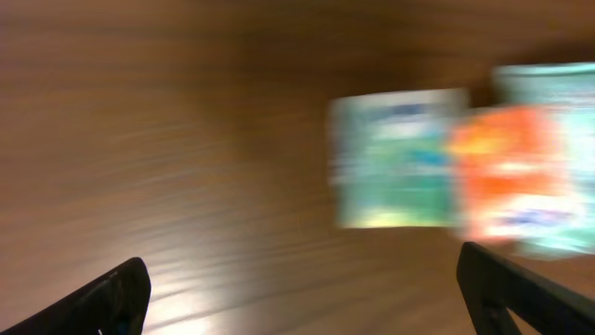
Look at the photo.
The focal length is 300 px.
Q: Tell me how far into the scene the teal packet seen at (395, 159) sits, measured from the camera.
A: 18.5 centimeters
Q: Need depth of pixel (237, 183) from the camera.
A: 17.7 centimeters
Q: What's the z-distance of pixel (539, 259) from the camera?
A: 20.7 centimeters
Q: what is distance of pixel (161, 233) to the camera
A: 17.5 centimeters
